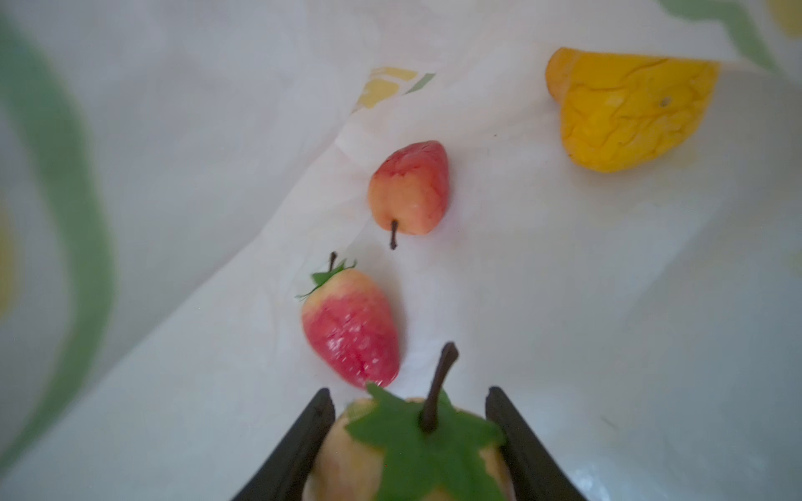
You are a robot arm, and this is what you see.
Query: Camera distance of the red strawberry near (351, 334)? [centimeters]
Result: Roughly 16.2 cm.
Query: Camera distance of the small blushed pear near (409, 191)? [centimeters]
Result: Roughly 17.1 cm.
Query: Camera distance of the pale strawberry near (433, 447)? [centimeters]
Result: Roughly 7.3 cm.
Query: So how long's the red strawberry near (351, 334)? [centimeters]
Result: Roughly 7.0 cm.
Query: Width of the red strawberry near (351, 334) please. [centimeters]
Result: Roughly 4.9 cm.
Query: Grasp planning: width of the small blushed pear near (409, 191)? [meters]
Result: Roughly 0.053 m.
